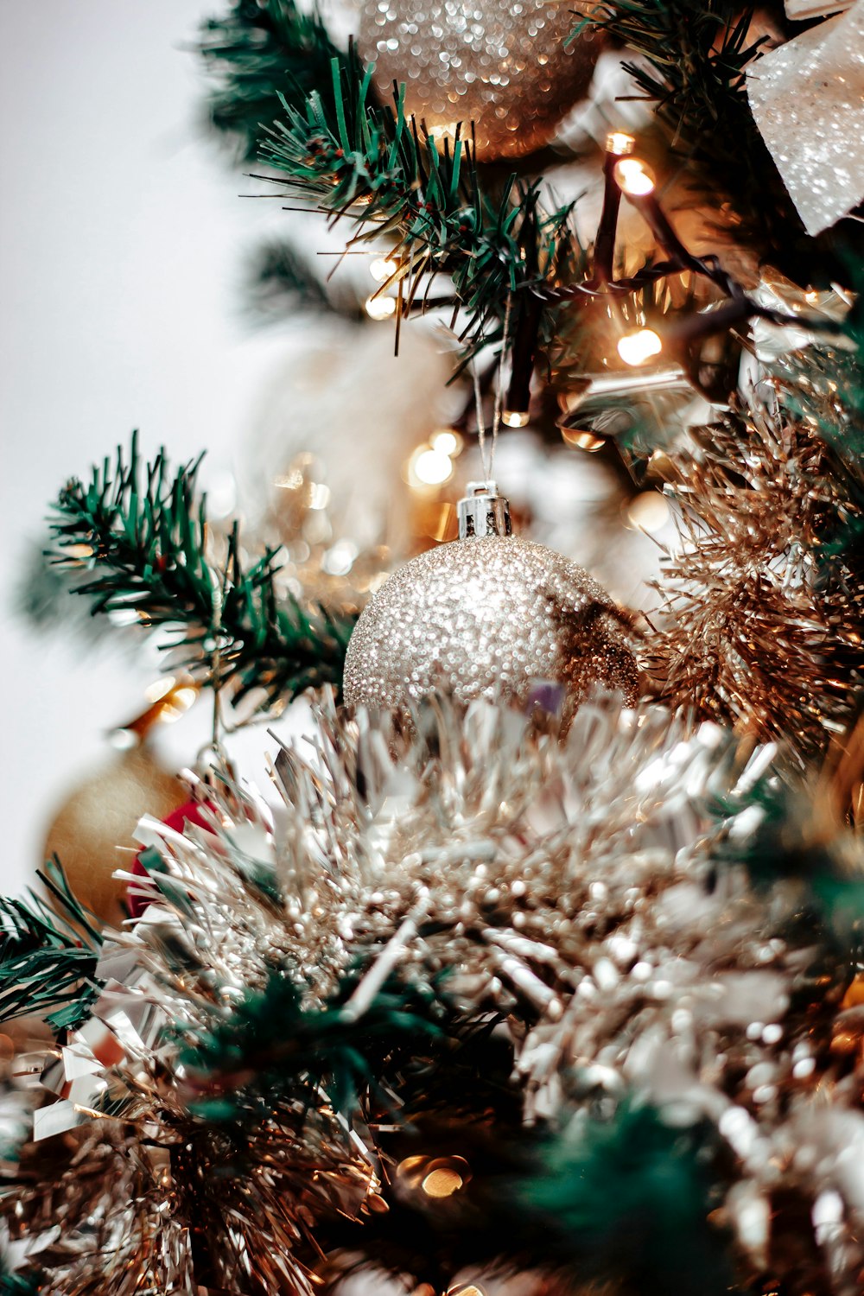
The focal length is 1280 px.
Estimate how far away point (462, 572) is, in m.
0.263
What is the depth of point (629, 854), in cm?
19.5
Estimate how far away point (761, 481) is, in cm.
24.9
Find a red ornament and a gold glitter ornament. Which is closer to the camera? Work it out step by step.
Red ornament: pixel (178, 826), depth ≈ 28.4 cm
Gold glitter ornament: pixel (488, 622), depth ≈ 25.7 cm
Compare the depths: 25.7 < 28.4
Closer: gold glitter ornament
